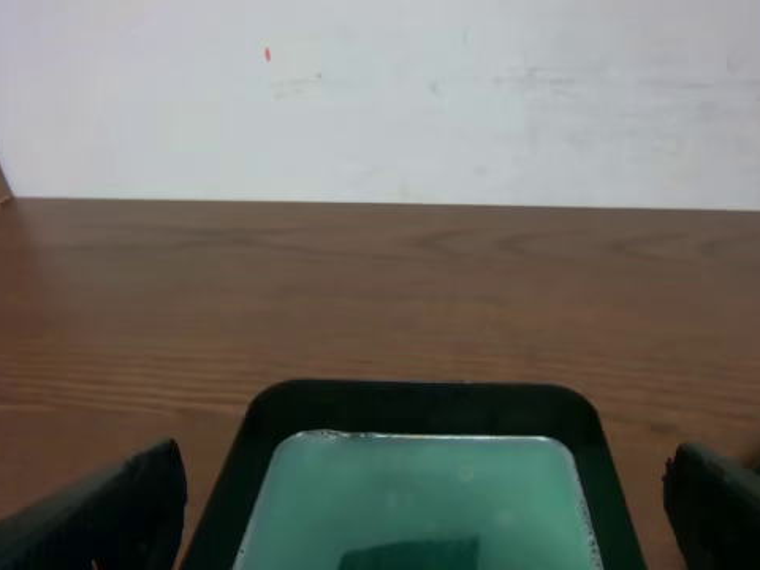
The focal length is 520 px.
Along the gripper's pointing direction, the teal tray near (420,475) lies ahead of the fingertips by 5.3 inches.
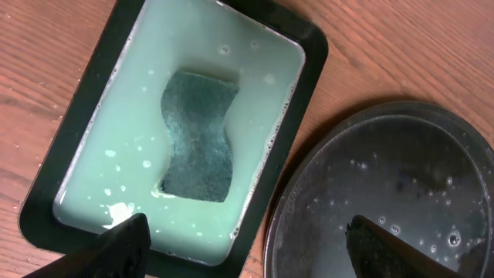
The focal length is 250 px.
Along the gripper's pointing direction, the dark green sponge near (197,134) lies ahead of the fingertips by 5.4 inches.
